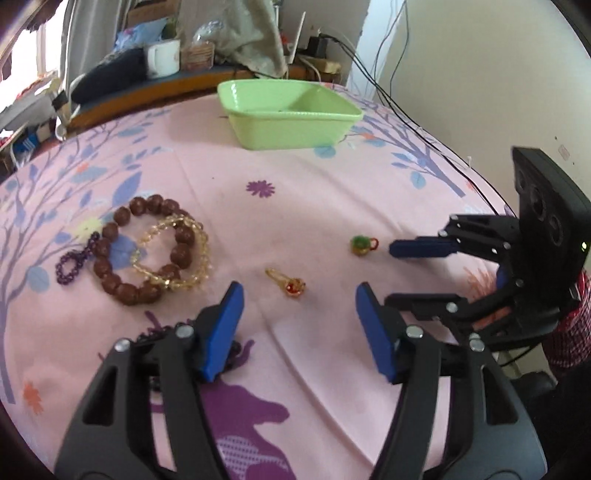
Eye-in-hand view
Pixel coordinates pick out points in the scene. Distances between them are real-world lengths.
How far from the point at (235,340) is the point at (141,142)? Tell me briefly. Answer: Around 0.279m.
How far from the point at (470,326) is the point at (216,139)? Tell me briefly. Answer: Around 0.312m.
How far from the point at (206,172) is the point at (427,81)? Tell me briefly. Answer: Around 0.613m.
Is the point at (206,172) or the point at (470,326) the nearer one? Tell me briefly. Answer: Going with the point at (470,326).
Judge whether the point at (216,139) lies more than 0.12m away from the camera. Answer: yes
